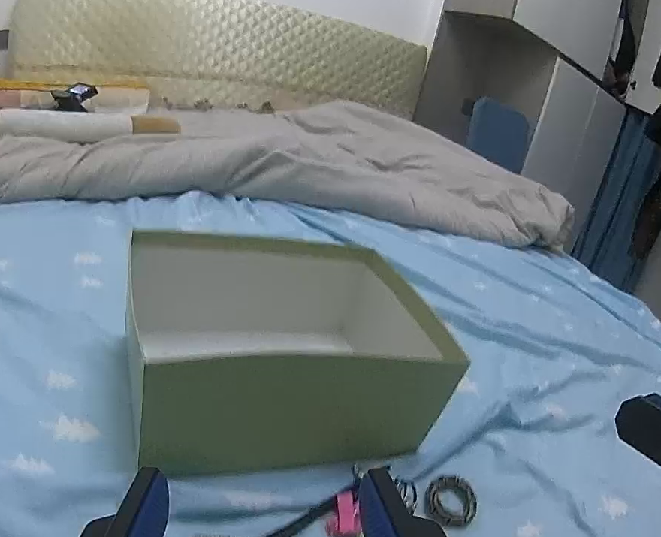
* **real distance pixel (393,310) to the grey duvet near (211,161) (millimeters):** 504
* **depth of the green box near (288,402) (millimeters):** 294
* **depth of pixel (223,299) (millimeters):** 444
* **pixel (580,275) vs pixel (312,525) nearer:** pixel (312,525)
* **true distance pixel (284,34) to the cream headboard near (211,49) (millimeters):** 309
